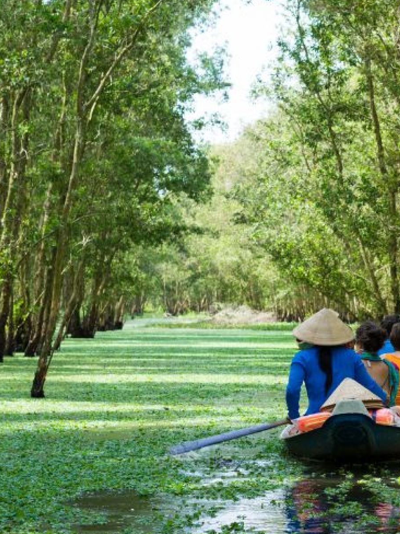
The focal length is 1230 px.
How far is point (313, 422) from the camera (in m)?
12.547
